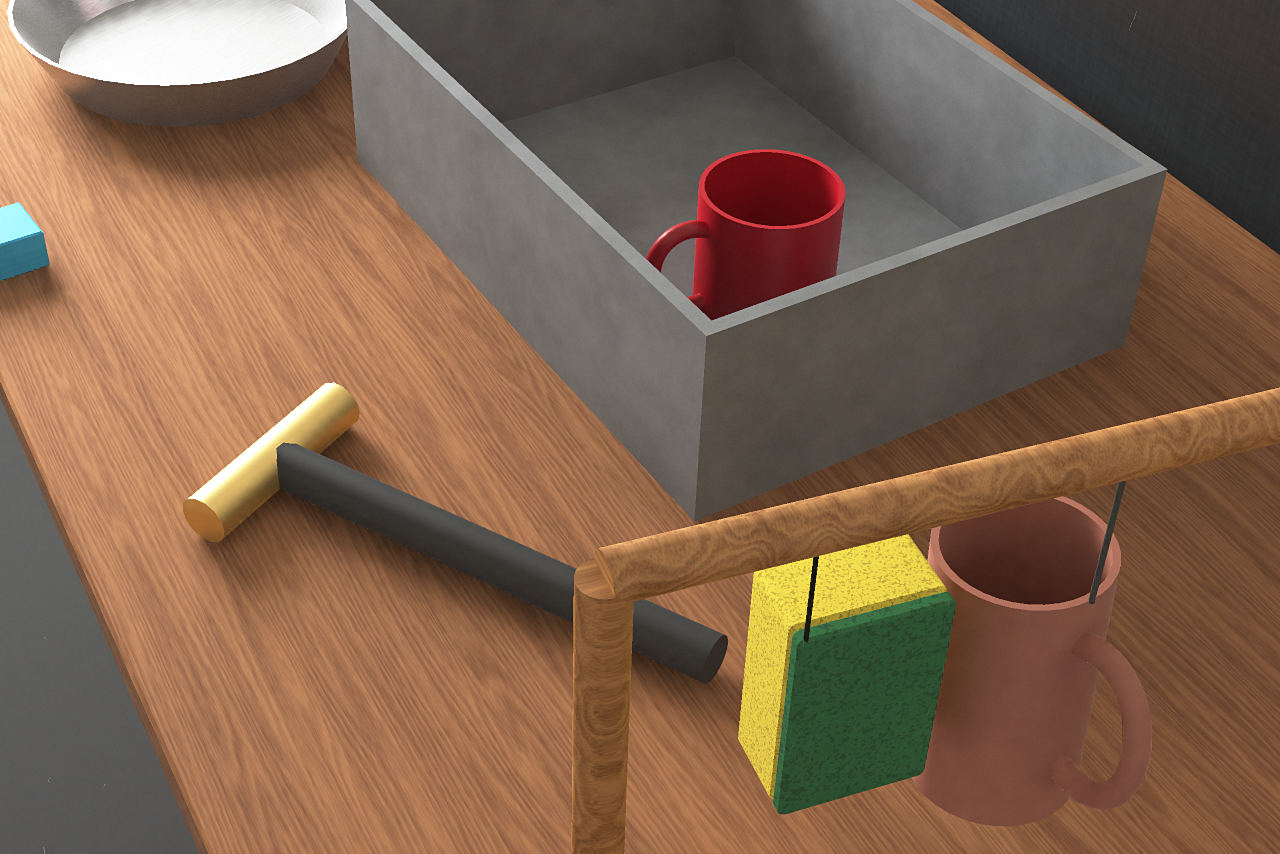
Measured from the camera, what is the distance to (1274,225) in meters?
1.261

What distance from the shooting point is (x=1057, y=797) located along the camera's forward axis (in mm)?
713

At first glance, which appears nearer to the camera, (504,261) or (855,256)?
(504,261)

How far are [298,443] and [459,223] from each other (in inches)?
7.91

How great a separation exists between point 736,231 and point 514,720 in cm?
30.9

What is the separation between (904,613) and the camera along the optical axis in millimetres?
617

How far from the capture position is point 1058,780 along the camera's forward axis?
0.696m

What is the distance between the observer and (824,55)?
1.245 meters

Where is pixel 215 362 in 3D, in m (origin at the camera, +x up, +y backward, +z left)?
(0.036, -1.059, 0.239)

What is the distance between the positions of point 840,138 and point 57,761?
1047 millimetres

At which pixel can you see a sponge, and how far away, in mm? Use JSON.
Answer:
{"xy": [845, 672], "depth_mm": 624}

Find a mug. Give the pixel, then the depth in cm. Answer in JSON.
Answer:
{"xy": [757, 251], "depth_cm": 102.5}

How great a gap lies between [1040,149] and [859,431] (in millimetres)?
218

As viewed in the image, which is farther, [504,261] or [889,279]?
[504,261]

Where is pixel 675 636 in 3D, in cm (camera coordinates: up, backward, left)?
(-9.7, -87.4, -1.6)

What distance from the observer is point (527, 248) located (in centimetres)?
103.8

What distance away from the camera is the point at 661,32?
1.292 m

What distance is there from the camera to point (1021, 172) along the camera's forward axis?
1111 millimetres

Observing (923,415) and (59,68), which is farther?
(59,68)
